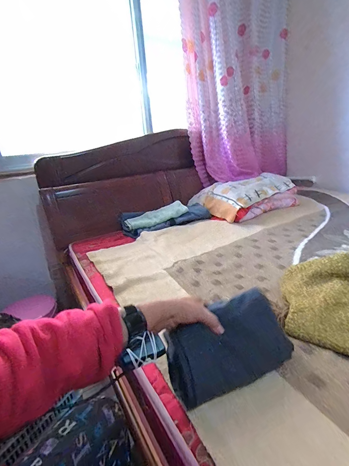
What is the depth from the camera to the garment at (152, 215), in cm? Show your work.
Edge pixels: (126, 228), (185, 206)
Physical size parallel to the image plane ≈ 34.1 cm
Size in the image = sqrt((185 - 126)^2 + (228 - 206)^2) = 63 px
Focal length ≈ 250 px
Depth = focal length * physical size / size in the image = 250 * 34.1 / 63 = 135.3 cm
